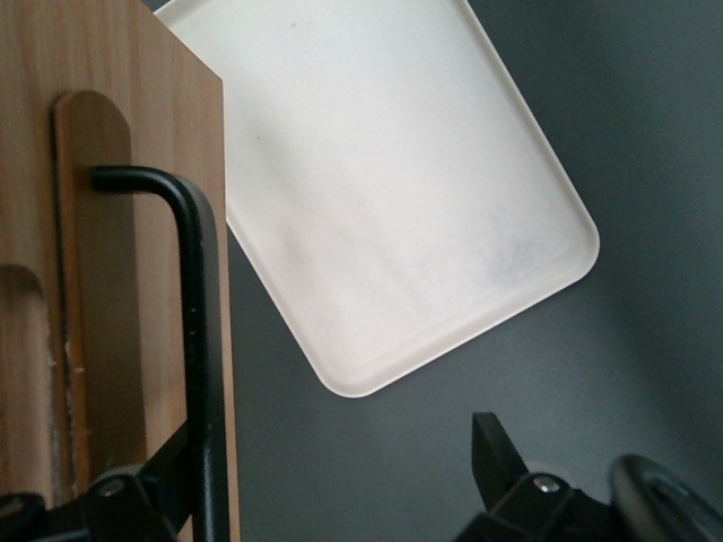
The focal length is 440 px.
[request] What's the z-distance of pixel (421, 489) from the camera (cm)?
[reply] It's roughly 39.9 cm from the lens.
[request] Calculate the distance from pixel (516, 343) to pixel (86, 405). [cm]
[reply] Roughly 33.4 cm.
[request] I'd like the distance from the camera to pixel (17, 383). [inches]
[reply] Somewhere near 4.3 in.
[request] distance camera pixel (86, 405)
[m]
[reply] I'd estimate 0.123 m.
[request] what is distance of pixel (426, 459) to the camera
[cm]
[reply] That's 39.6 cm.
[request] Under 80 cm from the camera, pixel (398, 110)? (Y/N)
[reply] Y
